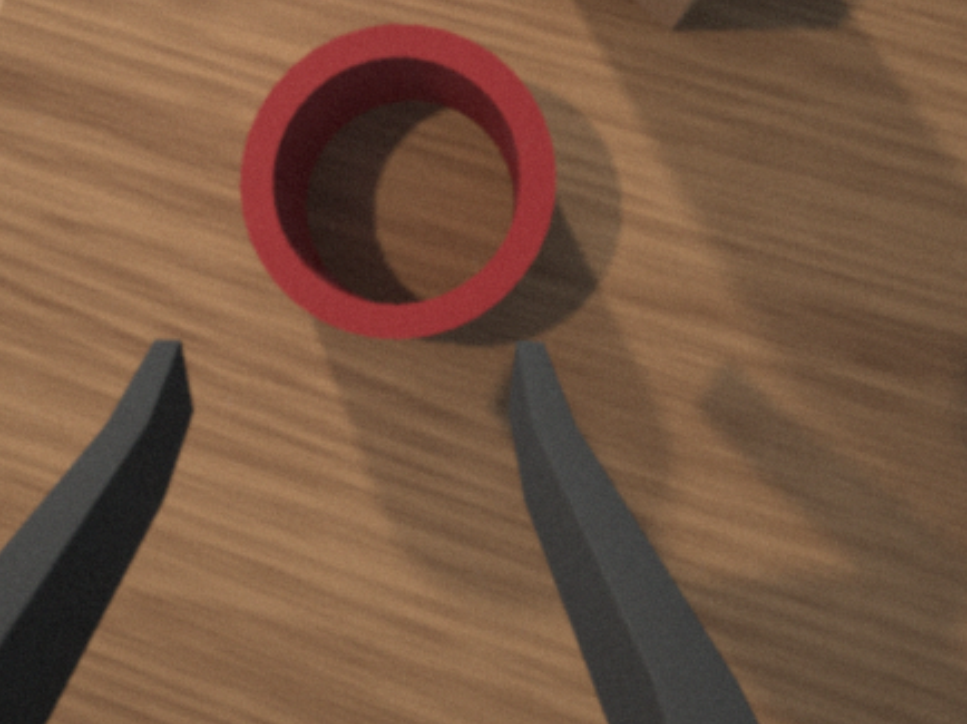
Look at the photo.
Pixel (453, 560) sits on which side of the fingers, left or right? Right for pixel (453, 560).
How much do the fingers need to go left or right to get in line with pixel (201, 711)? 6.1 cm left, approximately.
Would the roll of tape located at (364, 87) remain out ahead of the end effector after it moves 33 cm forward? nope
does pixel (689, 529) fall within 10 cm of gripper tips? nope
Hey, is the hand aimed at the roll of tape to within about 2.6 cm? yep
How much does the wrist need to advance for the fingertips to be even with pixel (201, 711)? 3.1 cm or so.
